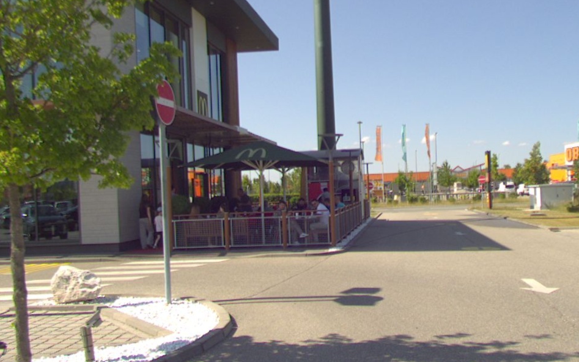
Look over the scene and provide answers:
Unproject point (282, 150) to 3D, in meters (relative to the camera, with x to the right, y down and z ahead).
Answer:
(-0.17, -0.83, 17.31)

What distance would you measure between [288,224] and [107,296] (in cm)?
744

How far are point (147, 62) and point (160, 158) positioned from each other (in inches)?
117

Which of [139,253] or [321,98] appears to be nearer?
[139,253]

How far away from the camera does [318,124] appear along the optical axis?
32136 millimetres

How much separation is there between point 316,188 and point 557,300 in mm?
20319

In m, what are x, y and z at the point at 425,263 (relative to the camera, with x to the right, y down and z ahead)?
(2.91, 1.70, 12.78)

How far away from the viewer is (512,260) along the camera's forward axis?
12.7 metres

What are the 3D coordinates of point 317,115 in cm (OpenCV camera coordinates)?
(153, -336, 3213)

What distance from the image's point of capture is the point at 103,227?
56.8 feet

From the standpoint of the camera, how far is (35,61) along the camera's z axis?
588 cm

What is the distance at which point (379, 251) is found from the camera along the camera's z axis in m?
15.7

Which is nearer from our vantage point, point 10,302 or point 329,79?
point 10,302

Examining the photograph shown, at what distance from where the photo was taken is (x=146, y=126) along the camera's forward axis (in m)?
5.80

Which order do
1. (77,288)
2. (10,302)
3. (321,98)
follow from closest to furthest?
(77,288), (10,302), (321,98)

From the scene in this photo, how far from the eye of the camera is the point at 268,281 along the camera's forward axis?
1072cm

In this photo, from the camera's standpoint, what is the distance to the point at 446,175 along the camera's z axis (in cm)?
7668

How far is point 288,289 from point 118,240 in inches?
362

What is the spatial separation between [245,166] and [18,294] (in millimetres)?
9647

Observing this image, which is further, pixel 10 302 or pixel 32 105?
pixel 10 302

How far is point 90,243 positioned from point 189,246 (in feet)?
8.94

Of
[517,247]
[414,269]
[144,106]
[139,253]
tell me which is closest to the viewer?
[144,106]

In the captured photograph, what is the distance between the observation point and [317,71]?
1265 inches
